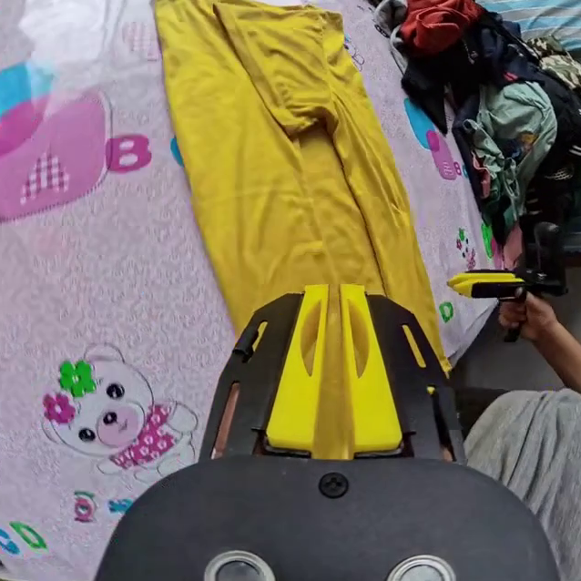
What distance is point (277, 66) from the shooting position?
8.87 inches

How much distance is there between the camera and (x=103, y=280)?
0.167m

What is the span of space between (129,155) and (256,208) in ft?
0.396

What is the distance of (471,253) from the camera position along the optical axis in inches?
19.53

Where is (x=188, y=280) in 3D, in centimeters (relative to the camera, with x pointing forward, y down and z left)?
(19.9, -0.8, 8.3)

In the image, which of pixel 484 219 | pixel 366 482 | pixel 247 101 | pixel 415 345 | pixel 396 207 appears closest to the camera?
pixel 366 482

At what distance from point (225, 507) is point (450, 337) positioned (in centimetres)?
47.5

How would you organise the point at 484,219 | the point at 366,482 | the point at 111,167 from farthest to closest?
the point at 484,219 > the point at 111,167 > the point at 366,482

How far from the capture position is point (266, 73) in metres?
0.219

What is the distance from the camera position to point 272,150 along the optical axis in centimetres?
23.4

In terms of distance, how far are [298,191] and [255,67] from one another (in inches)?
6.01

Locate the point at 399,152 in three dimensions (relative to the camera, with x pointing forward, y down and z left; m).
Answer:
(0.358, -0.228, -0.172)

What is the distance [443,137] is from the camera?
464 mm

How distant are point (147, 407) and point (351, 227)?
0.274 meters

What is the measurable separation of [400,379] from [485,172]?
72.0cm

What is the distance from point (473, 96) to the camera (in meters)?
0.483

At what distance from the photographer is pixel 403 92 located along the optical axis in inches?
15.24

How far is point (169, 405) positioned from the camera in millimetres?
187

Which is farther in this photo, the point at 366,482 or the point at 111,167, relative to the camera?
the point at 111,167

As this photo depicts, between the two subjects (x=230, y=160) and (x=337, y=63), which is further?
(x=337, y=63)

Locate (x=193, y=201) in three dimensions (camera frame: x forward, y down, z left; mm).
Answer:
(200, -73, 82)

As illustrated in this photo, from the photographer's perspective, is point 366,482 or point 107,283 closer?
point 366,482

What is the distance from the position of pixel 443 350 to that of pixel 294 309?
0.393 metres
